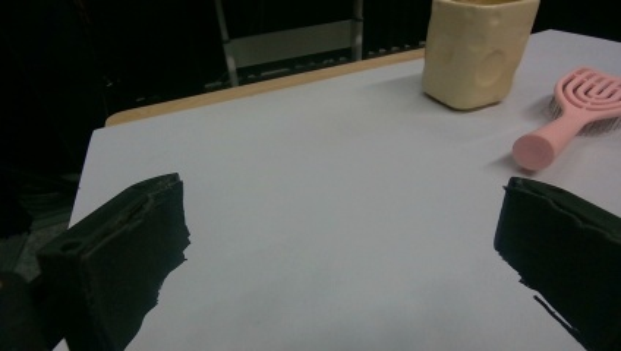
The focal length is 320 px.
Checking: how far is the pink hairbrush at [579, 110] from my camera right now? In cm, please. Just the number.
30.0
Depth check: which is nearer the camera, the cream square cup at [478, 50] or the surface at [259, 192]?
surface at [259, 192]
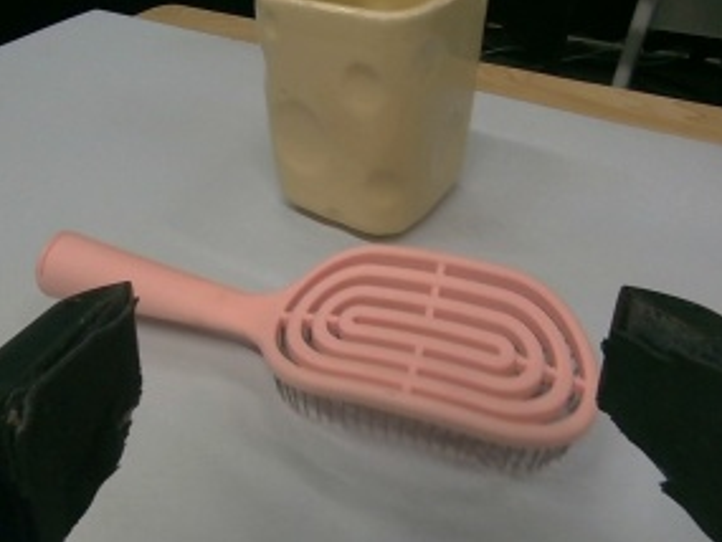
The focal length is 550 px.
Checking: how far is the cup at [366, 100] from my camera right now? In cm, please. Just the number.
22.6
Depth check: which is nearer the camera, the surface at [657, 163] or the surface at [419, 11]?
surface at [419, 11]
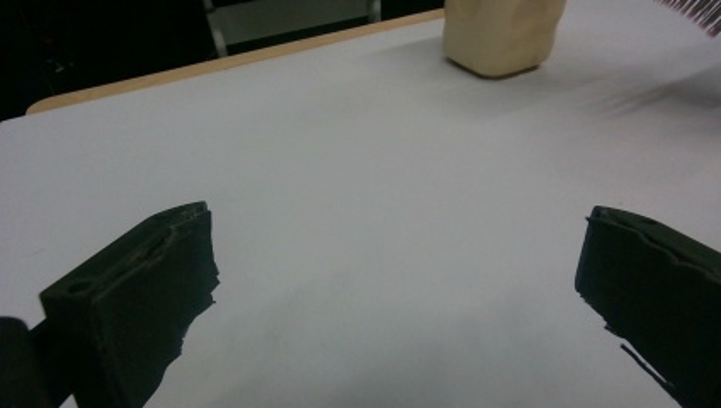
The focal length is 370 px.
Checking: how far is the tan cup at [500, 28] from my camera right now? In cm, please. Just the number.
30.0
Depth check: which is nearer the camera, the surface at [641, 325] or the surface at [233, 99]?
surface at [641, 325]
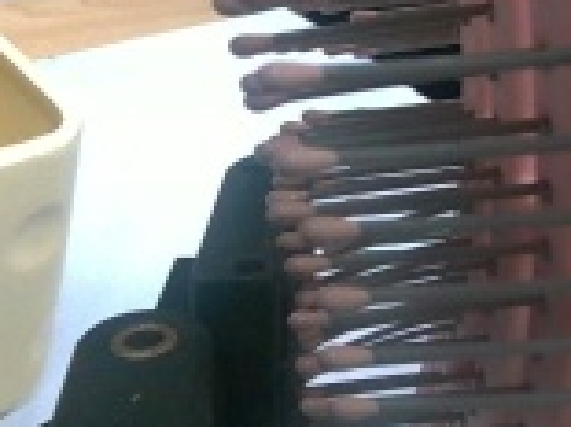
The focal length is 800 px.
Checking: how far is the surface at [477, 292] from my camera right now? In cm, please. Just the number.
6.7
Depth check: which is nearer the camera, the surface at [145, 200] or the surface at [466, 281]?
surface at [466, 281]
